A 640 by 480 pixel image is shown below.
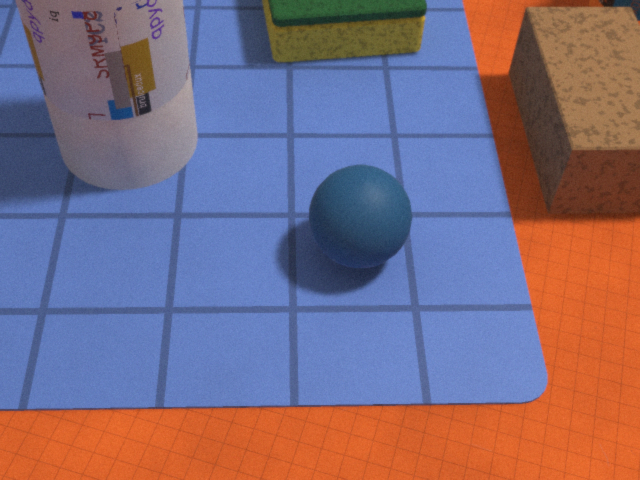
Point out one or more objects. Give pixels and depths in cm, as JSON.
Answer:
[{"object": "box", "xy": [581, 105], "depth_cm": 34.0}]

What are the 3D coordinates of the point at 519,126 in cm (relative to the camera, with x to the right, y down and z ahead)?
(9.2, -5.3, 38.9)

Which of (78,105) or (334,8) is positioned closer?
(78,105)

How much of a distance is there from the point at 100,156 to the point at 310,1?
128mm

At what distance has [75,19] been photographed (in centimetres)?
28.7

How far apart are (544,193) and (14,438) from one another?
23.0 centimetres

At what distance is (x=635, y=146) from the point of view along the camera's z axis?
326mm

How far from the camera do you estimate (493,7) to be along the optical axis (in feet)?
1.461

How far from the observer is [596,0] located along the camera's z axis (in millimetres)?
429

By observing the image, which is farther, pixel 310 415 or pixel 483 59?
pixel 483 59

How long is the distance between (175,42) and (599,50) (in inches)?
7.14

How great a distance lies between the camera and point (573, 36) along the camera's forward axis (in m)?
0.368

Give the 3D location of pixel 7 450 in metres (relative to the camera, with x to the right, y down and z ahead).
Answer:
(-0.105, 0.071, 0.282)

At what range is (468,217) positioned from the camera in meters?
0.351

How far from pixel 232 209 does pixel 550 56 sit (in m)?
0.151

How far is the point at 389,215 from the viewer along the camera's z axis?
0.306m

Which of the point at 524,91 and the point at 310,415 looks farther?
the point at 524,91

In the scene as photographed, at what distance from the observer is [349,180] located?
30.9 centimetres
